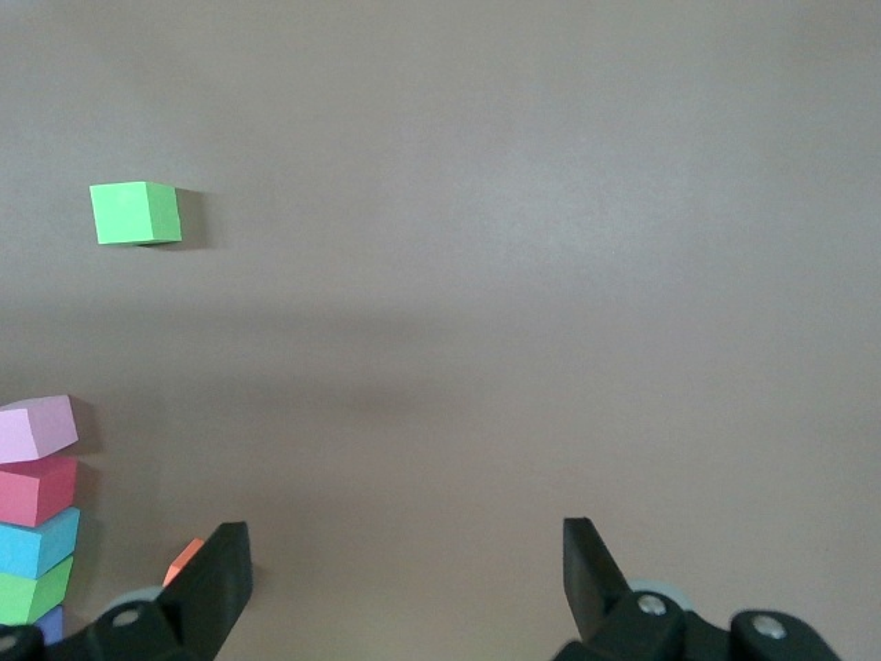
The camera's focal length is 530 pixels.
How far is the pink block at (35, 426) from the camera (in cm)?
61.0
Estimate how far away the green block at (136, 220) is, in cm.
54.7
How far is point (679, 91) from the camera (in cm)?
56.0
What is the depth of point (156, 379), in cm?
64.0
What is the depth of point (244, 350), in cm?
62.8
